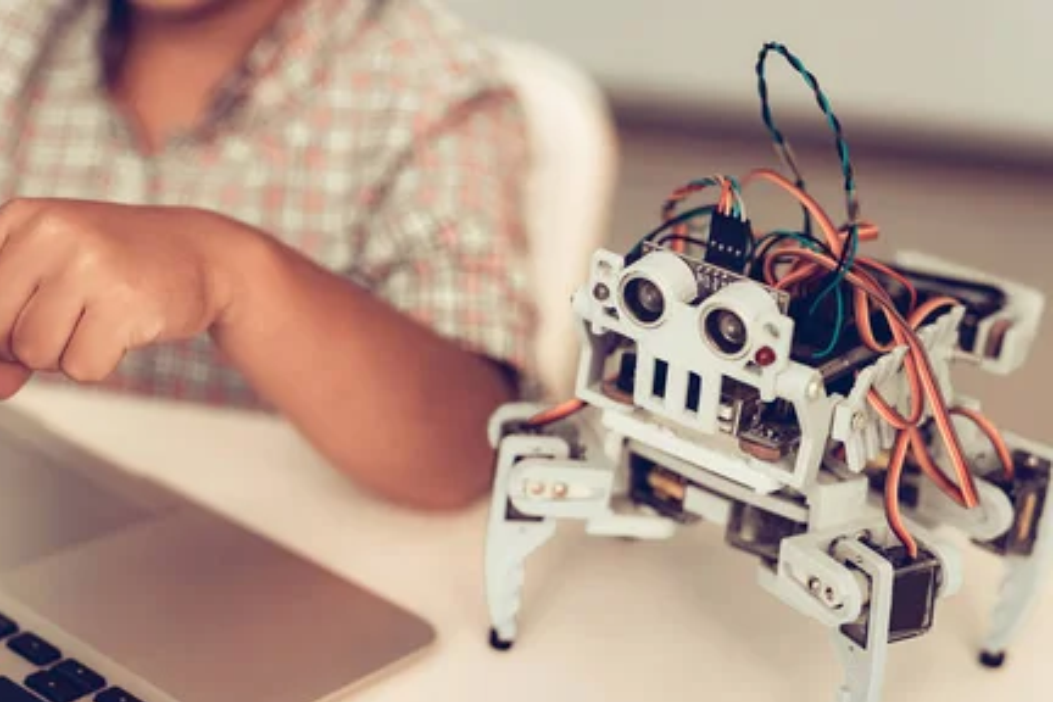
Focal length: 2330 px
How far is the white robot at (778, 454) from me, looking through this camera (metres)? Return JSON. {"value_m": 0.563}
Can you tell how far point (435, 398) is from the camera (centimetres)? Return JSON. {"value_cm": 75.2}
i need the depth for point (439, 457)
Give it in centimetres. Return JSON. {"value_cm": 73.0}
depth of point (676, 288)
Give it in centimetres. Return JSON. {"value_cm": 55.9}
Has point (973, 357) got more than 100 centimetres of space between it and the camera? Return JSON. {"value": false}
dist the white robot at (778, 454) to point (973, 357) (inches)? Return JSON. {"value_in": 3.2}
